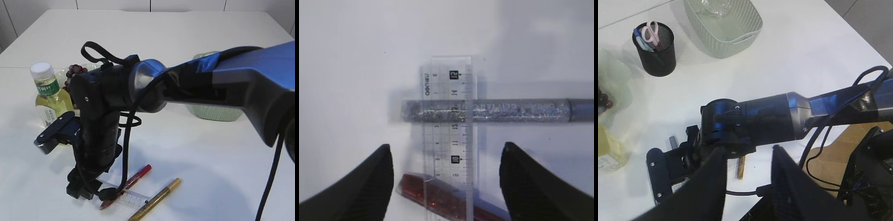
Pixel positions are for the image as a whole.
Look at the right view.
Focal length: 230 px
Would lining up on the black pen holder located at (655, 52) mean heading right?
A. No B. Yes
A.
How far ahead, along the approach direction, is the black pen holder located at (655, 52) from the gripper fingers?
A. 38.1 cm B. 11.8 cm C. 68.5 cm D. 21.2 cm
A.
